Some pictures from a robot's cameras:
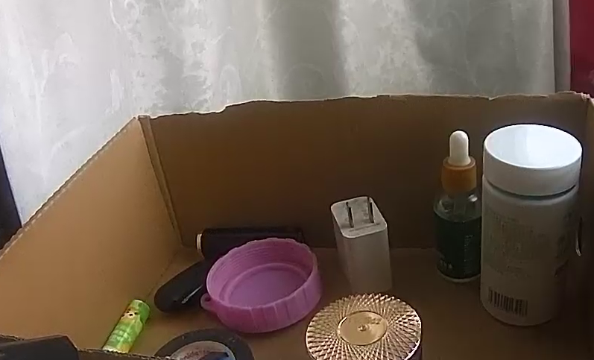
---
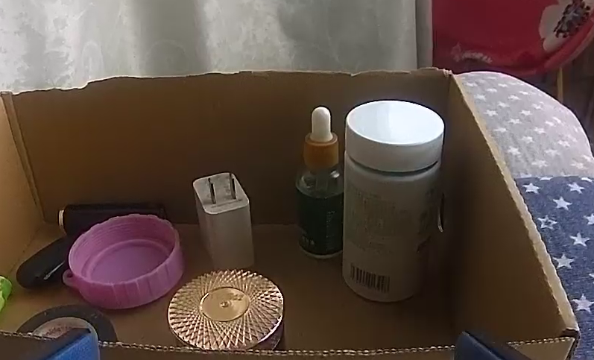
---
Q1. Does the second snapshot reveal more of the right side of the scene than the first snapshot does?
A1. yes

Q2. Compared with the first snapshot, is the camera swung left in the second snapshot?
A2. no

